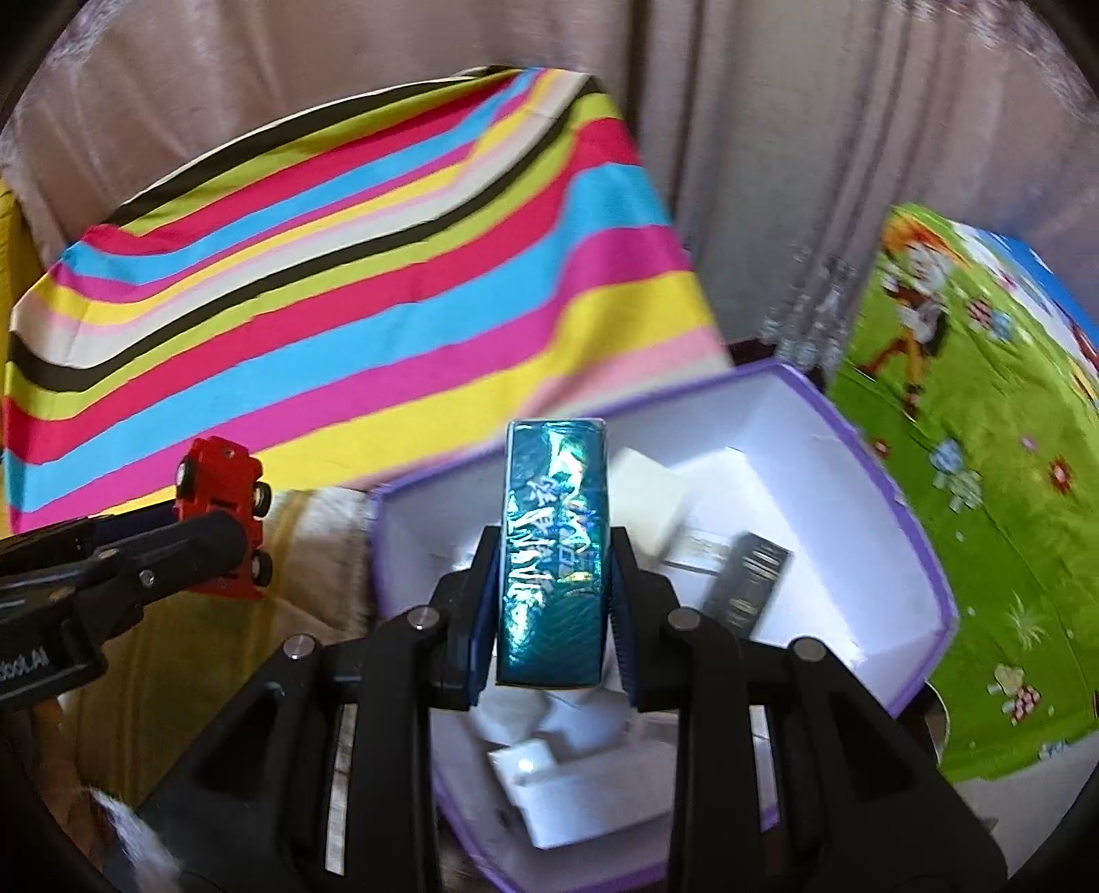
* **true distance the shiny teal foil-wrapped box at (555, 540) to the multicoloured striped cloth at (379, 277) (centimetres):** 34.6
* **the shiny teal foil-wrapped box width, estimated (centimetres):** 2.5
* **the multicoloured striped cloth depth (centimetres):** 35.1
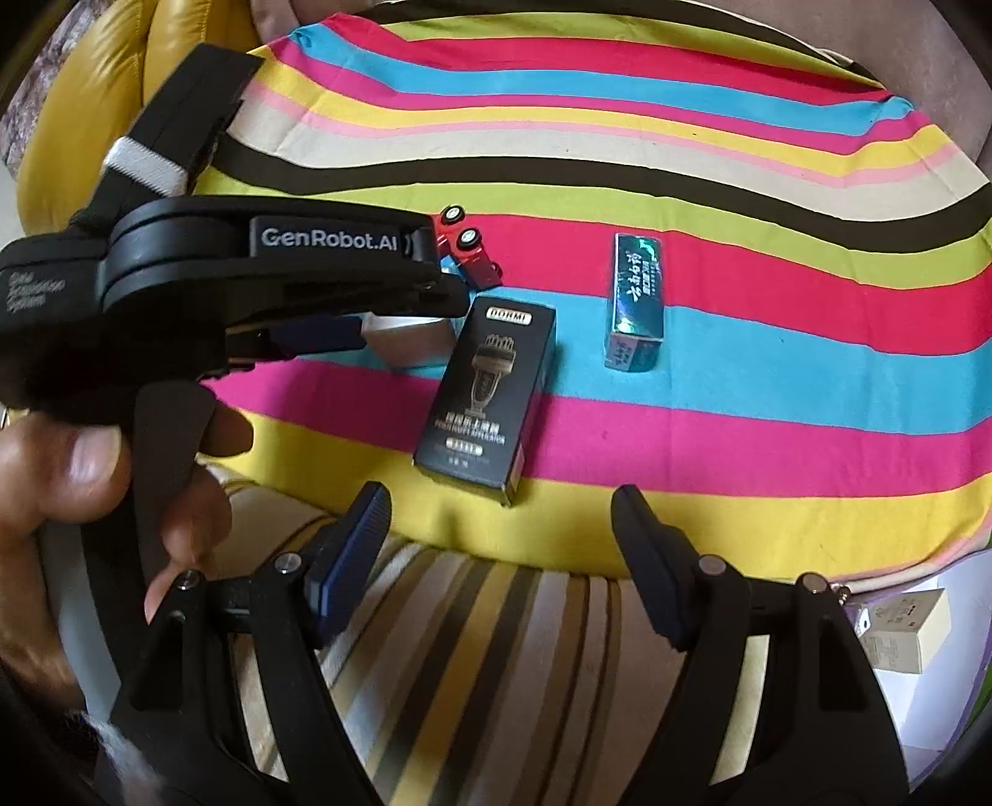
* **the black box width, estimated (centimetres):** 4.0
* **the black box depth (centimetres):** 14.7
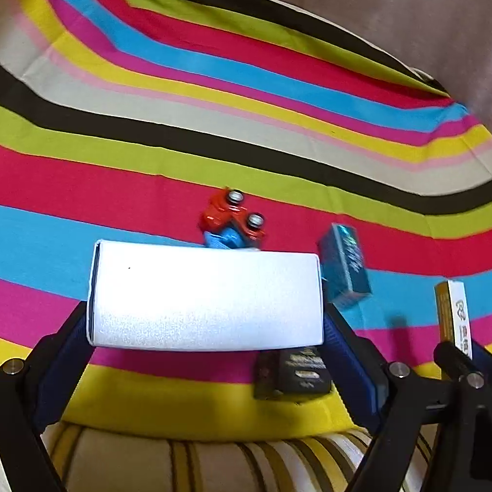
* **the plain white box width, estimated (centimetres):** 3.4
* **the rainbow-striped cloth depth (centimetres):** 31.4
